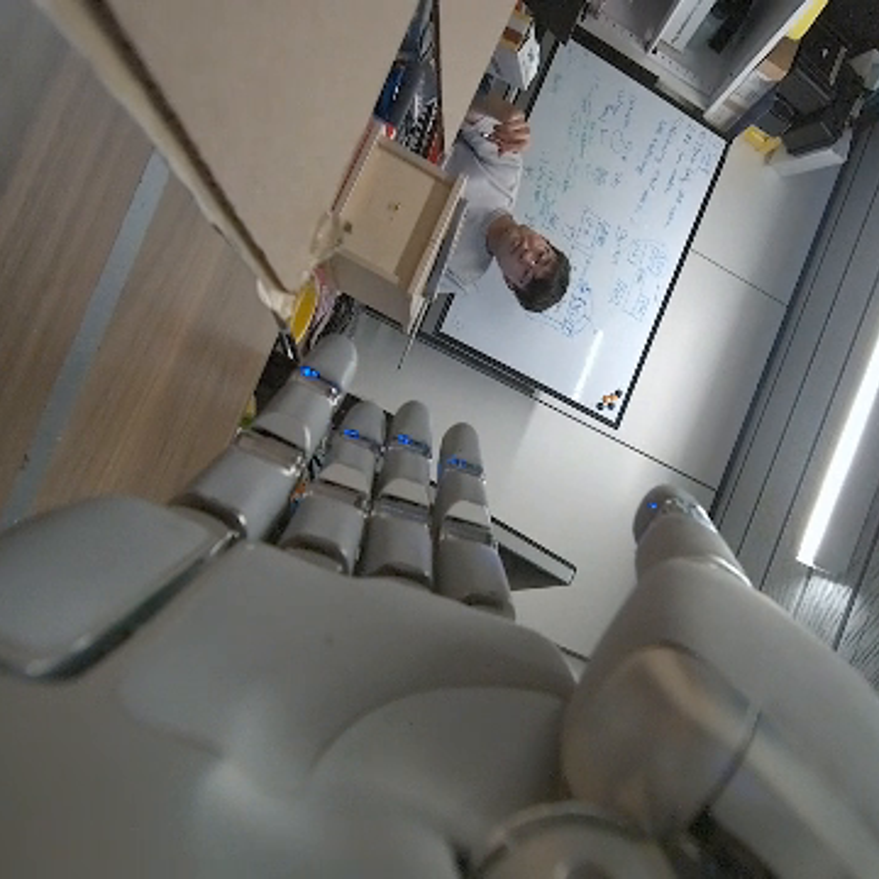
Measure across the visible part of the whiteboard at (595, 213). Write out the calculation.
Real size ≈ 114.3 cm
Opposite edges: (527, 377), (648, 89)
Size in the image = √((648 - 527)² + (377 - 89)²) = 312 px
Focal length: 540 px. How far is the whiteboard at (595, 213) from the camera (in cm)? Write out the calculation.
Distance from the camera = focal length · real size / size in the image = 540 · 114.3 / 312 = 197.8 cm
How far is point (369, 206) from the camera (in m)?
0.57
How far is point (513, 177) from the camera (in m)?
1.67
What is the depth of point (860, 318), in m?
2.04
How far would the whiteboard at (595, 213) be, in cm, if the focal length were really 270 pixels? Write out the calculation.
Distance from the camera = focal length · real size / size in the image = 270 · 114.3 / 312 = 98.9 cm
